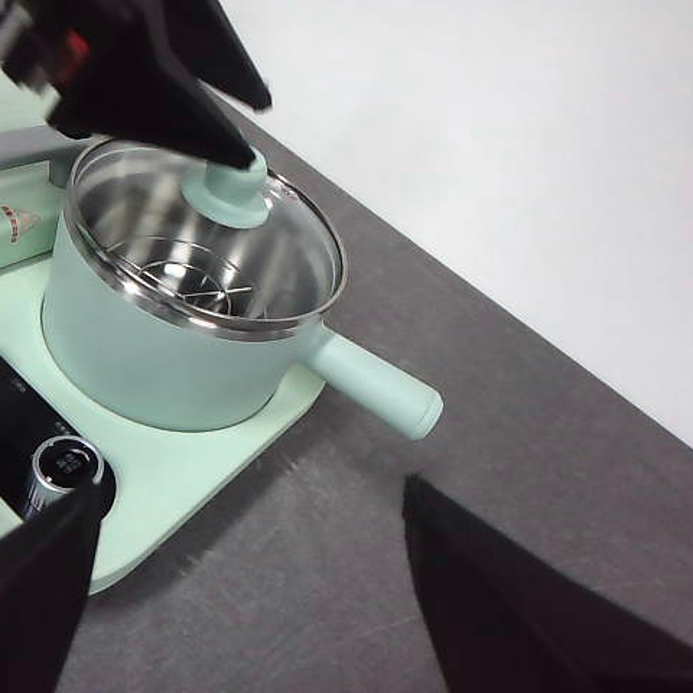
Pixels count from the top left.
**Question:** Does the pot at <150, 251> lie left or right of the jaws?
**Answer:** left

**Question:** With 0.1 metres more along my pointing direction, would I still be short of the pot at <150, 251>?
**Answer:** Yes

